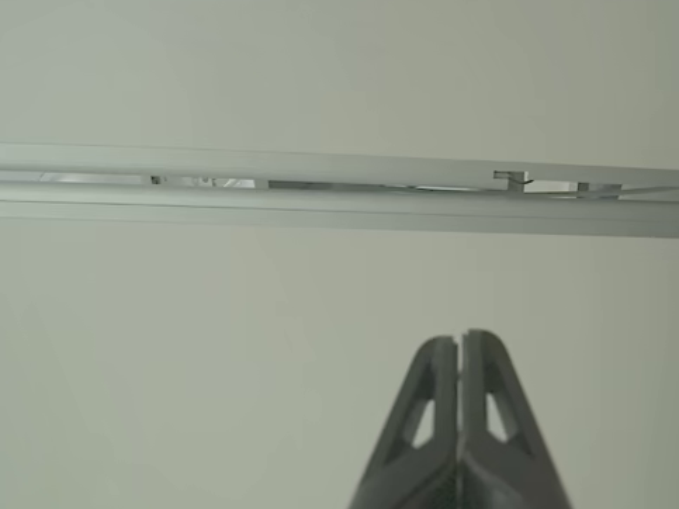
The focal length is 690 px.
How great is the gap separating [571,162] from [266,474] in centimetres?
51.1

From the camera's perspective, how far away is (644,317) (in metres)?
0.695

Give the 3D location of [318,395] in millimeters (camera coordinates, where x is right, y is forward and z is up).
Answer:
(-23, 798, -162)

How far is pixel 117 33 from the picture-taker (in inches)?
27.52

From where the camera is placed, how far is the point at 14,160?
0.759 meters

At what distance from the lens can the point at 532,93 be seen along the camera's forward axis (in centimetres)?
64.7

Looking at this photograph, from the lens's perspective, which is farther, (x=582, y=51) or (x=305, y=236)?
(x=305, y=236)

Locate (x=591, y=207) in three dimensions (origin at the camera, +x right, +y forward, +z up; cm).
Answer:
(25.1, 66.9, 4.8)

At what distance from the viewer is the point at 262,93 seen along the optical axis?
69.5 cm

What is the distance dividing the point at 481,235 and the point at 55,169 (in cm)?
43.7

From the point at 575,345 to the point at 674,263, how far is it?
0.135 meters

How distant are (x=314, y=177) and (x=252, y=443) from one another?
0.333 meters

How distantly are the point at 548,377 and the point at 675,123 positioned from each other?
299 millimetres

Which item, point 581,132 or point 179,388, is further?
point 179,388

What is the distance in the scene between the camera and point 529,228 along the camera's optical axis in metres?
0.683

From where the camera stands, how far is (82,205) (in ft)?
2.480

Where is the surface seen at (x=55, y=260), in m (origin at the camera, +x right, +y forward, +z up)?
(-0.298, 0.796, -0.008)

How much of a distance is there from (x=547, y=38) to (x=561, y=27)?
16 mm

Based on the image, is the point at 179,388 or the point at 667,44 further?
the point at 179,388

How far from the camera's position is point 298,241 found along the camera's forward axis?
2.430 ft

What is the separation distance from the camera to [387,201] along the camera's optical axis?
0.695 m
